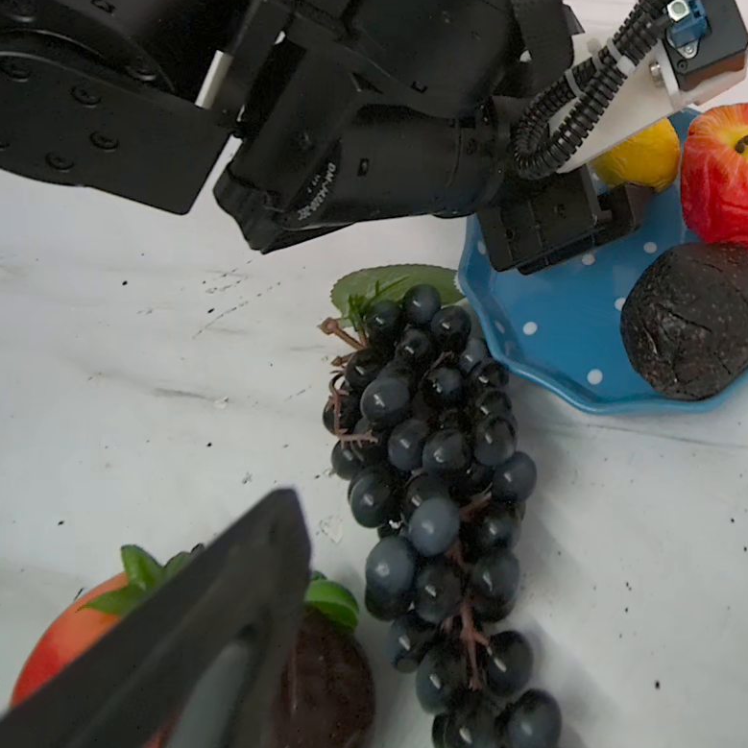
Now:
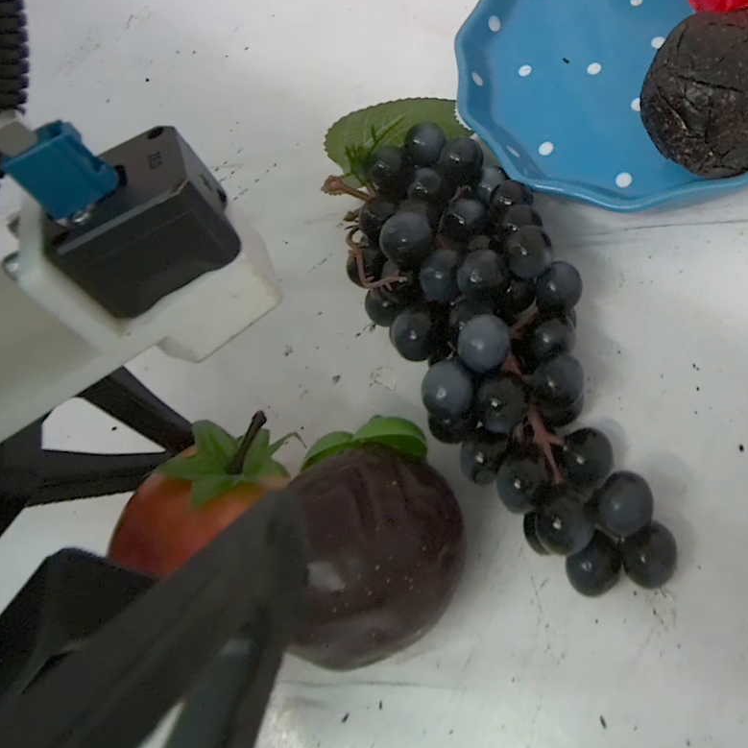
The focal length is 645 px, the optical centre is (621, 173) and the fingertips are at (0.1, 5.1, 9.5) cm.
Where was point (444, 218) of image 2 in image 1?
[423, 382]
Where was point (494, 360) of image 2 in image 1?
[439, 546]
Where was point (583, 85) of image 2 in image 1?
[576, 275]
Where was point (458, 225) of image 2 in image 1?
[435, 392]
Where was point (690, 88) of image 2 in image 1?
[666, 318]
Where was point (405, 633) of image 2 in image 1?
out of view
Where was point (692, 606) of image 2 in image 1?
out of view
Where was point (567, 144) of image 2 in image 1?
[549, 329]
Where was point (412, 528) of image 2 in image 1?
[327, 712]
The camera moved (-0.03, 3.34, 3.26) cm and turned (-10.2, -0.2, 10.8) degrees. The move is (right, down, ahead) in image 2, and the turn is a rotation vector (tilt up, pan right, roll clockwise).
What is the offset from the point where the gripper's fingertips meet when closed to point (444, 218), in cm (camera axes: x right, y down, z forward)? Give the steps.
Match in image 1: (423, 382)
Lens distortion: small, but non-square pixels can throw off triangulation
Depth by eye ≈ 27.3 cm
Right of the camera = (x - centre x) × depth / focal length = (444 - 621) × 27.3 / 645 = -7.5 cm
Down from the camera = (y - centre y) × depth / focal length = (218 - 173) × 27.3 / 645 = 1.9 cm
Offset = (right, down, depth) - fingertips = (-7.5, 1.9, 27.3) - (0.1, 5.1, 9.5) = (-7.6, -3.2, 17.8) cm
Between the fingers? no
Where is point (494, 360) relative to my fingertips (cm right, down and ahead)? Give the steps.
Match in image 1: (439, 546)
Lens distortion: small, but non-square pixels can throw off triangulation
Depth by eye ≈ 21.9 cm
Right of the camera ≈ -4.3 cm
Down from the camera ≈ 5.9 cm
Offset = (right, down, depth) - fingertips = (-4.3, 5.9, 21.9) - (0.1, 5.1, 9.5) = (-4.4, 0.8, 12.4) cm
Between the fingers? no
